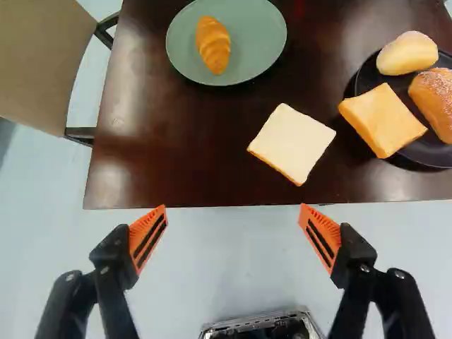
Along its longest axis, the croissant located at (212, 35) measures 4.2 inches.
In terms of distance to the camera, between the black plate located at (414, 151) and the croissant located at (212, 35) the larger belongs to the croissant.
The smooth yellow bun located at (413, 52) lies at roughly 10.3 inches from the camera.
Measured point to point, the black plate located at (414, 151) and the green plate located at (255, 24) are 15.4 inches apart.
